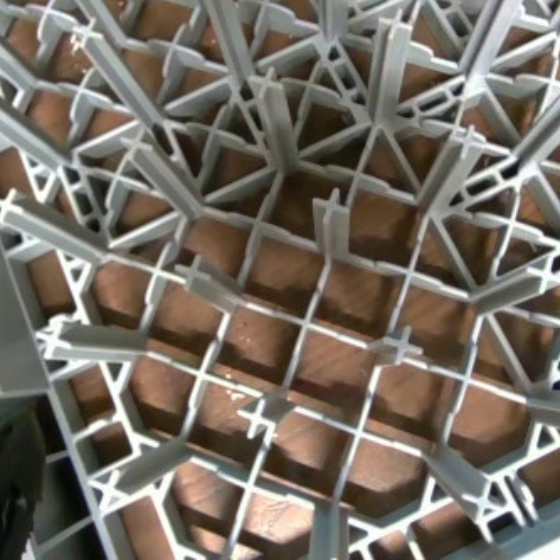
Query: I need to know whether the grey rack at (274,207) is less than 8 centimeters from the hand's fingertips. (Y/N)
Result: N
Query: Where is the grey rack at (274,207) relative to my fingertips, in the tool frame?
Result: left: 1.5 centimeters; down: 2.4 centimeters; forward: 19.6 centimeters
